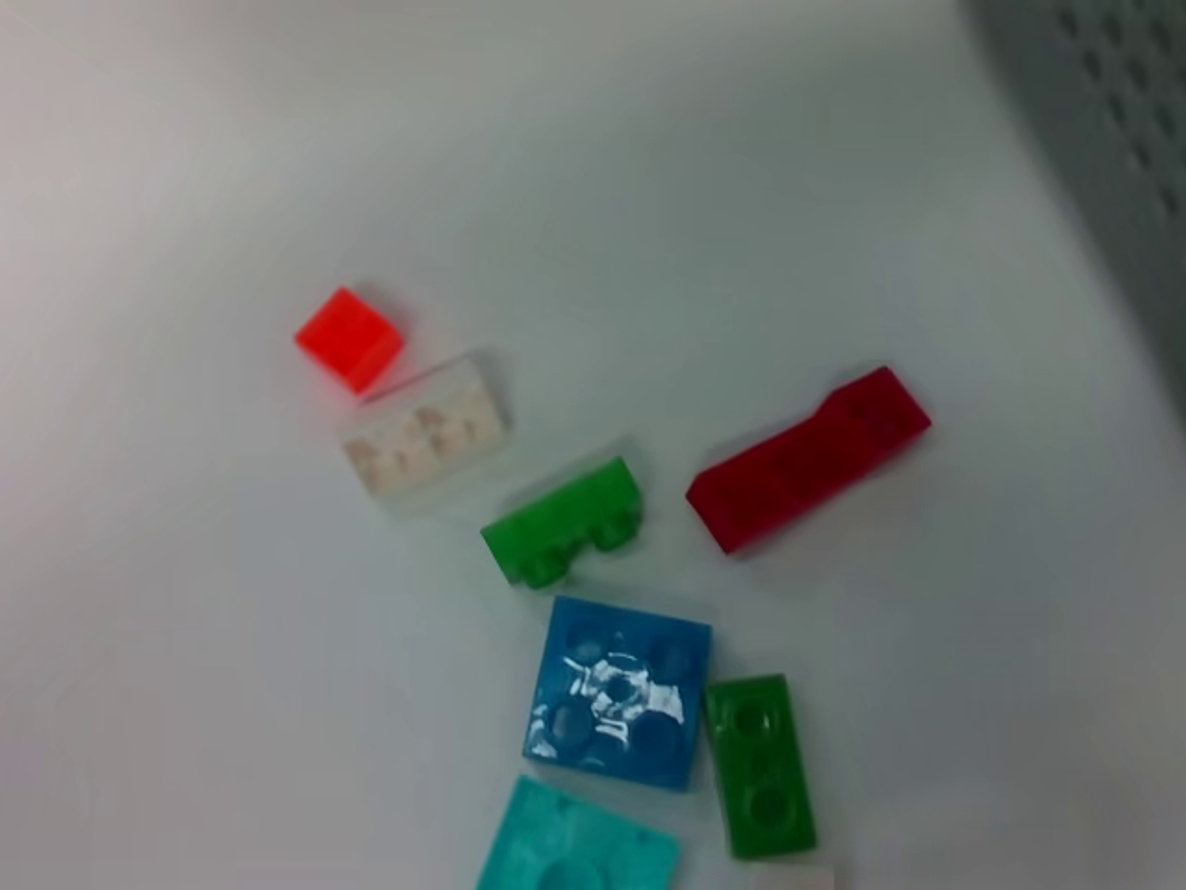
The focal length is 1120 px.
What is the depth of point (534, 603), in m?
0.23
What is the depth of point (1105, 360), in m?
0.24
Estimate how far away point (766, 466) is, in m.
0.23
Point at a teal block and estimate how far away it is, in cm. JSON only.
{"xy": [558, 842], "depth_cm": 20.3}
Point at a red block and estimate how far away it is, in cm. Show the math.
Location: (755, 492)
Edge pixels: (704, 523), (911, 396)
Span in the image = √((911 − 704)² + (523 − 396)²) = 243 px
Physical span ≈ 5.0 cm
Depth = focal length × physical span / span in the image = 1120 × 5.0 / 243 = 23.0 cm
